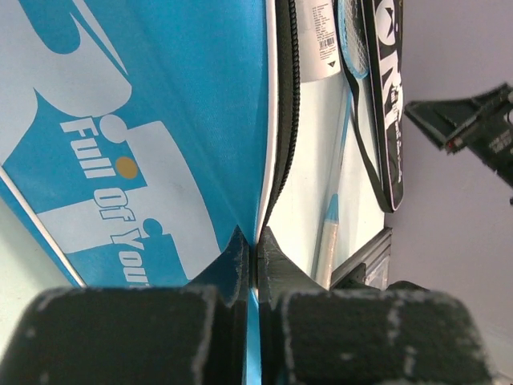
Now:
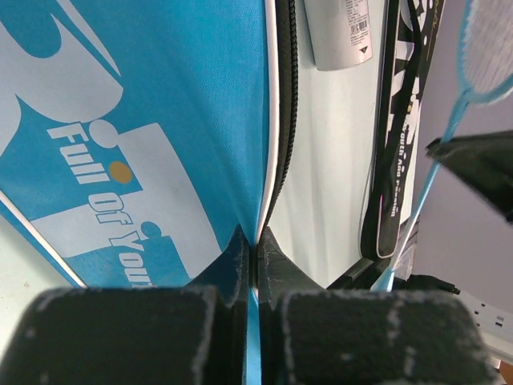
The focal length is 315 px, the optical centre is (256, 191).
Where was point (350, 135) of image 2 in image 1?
[323, 144]
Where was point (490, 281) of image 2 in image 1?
[459, 288]
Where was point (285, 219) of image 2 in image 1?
hidden
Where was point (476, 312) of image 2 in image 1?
hidden
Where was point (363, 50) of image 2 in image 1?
[331, 65]
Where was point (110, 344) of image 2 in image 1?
on the gripper
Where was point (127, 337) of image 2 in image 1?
on the gripper
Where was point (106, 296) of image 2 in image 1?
on the gripper
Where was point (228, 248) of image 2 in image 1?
on the gripper
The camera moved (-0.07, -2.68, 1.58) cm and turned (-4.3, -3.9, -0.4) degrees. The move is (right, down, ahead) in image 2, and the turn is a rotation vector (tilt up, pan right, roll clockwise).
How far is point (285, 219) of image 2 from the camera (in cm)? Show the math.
Same point in image 1: hidden, so can't triangulate
Depth ≈ 39.6 cm
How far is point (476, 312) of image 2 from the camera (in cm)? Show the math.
Same point in image 1: hidden, so can't triangulate
Depth ≈ 49.1 cm
